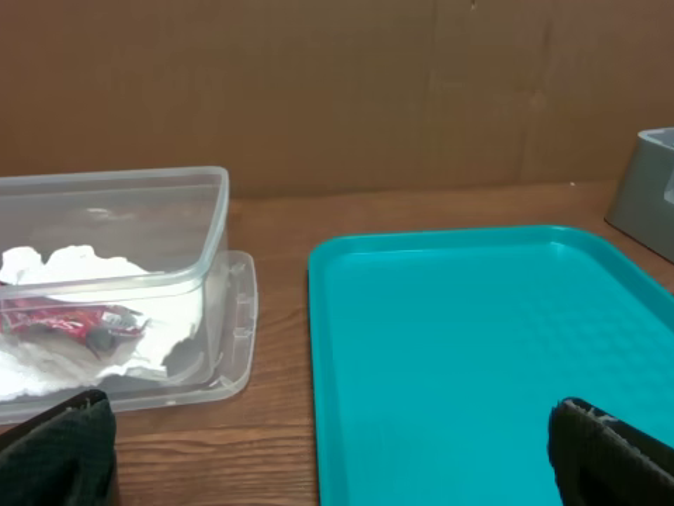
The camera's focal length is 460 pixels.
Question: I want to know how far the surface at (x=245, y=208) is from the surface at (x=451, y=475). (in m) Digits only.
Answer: 0.417

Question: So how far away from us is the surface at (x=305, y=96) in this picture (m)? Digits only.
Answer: 0.558

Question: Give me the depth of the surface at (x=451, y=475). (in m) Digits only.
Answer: 0.258

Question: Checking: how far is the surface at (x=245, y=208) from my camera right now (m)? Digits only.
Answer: 0.585

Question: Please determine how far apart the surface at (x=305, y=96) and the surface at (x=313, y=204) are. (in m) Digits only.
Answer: 0.133

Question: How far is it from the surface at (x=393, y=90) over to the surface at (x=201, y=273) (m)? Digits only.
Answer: 0.398

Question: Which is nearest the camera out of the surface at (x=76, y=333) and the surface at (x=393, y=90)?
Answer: surface at (x=76, y=333)

